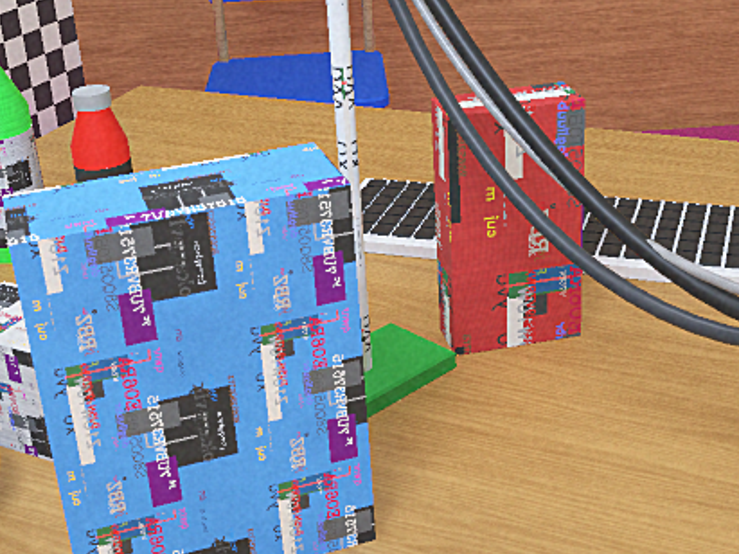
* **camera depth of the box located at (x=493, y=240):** 78.5 centimeters.
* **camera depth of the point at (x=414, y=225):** 98.0 centimeters.
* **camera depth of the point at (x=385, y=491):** 68.8 centimeters.
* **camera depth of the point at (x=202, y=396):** 57.6 centimeters.
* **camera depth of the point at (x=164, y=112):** 134.4 centimeters.
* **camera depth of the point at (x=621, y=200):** 100.0 centimeters.
